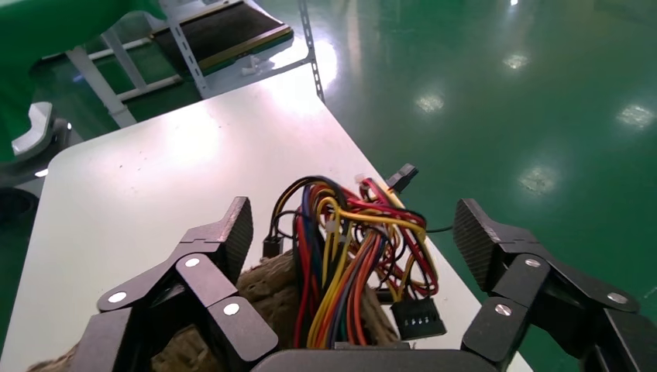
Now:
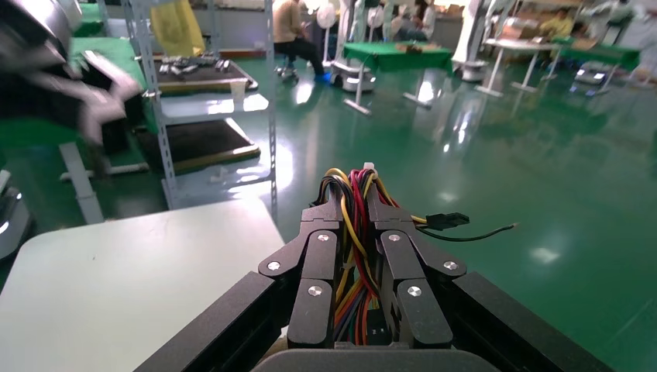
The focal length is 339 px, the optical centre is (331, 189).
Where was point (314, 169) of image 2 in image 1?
[359, 47]
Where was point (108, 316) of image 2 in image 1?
[145, 225]
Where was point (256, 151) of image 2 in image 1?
[288, 31]
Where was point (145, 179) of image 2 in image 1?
[182, 91]
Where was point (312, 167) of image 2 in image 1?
[356, 46]
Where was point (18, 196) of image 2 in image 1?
[69, 126]
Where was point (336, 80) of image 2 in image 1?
out of view
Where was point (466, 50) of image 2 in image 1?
out of view
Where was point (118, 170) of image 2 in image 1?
[154, 87]
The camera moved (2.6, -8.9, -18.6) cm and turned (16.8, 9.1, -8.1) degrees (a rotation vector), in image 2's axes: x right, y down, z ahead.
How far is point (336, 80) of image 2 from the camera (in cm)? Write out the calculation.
In image 1: out of view, so can't triangulate
Depth by eye ≈ 497.9 cm
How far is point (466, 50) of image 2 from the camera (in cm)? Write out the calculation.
In image 1: out of view, so can't triangulate
Depth by eye ≈ 576.0 cm
